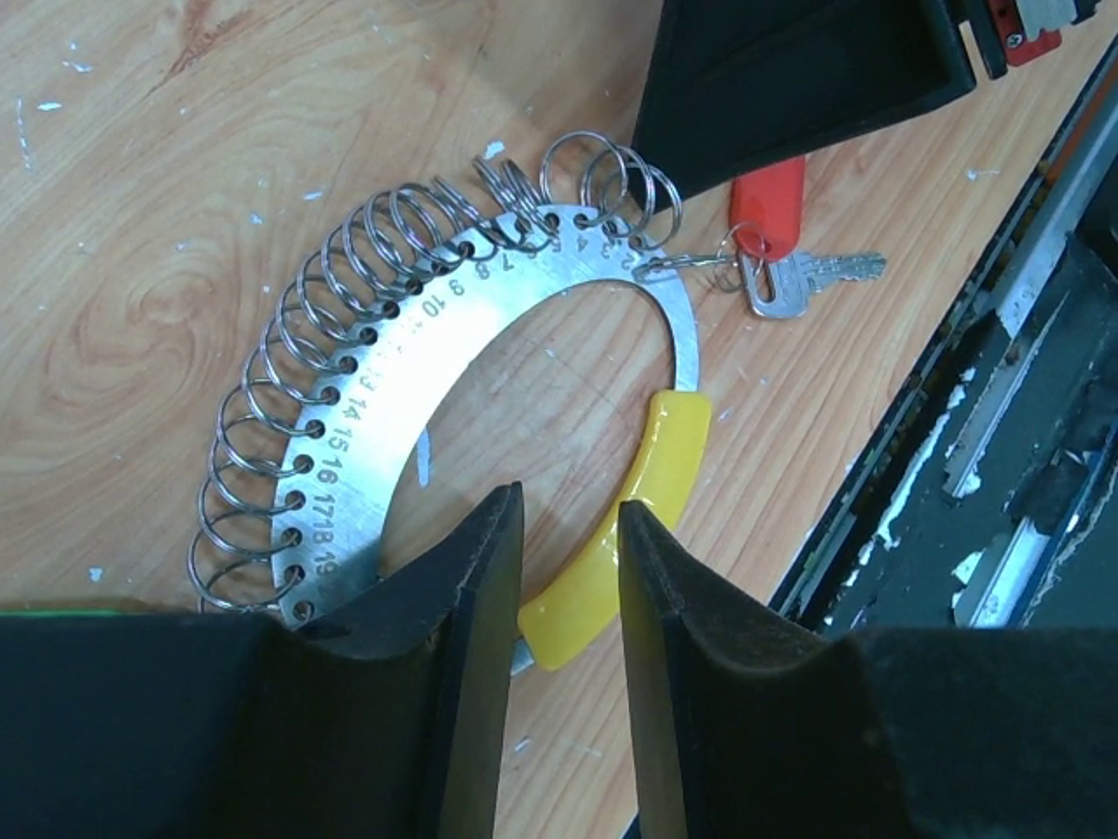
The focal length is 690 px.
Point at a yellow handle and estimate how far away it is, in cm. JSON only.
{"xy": [577, 607], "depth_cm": 16.8}
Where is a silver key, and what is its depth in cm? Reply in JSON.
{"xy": [800, 275], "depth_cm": 20.2}
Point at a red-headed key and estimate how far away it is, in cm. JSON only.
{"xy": [766, 196], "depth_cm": 19.5}
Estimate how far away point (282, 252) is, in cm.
15.7
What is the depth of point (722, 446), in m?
0.19
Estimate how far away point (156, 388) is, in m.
0.15
